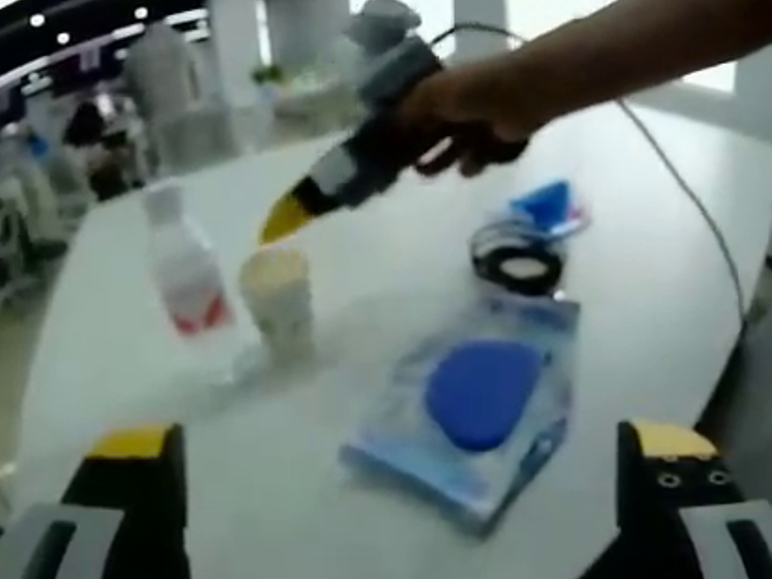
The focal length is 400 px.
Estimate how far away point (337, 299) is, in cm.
41.9
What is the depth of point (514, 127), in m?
0.246
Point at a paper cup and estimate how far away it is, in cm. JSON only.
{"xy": [273, 281], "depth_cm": 31.1}
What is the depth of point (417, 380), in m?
0.293
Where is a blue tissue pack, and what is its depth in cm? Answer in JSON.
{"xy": [468, 421], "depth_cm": 25.4}
